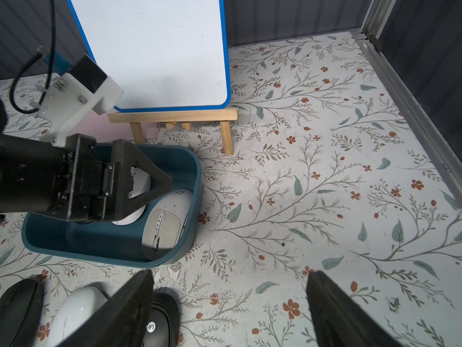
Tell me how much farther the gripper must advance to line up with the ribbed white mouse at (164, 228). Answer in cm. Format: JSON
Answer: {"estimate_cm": 14.4}
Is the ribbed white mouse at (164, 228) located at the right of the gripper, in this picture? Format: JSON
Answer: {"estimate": false}
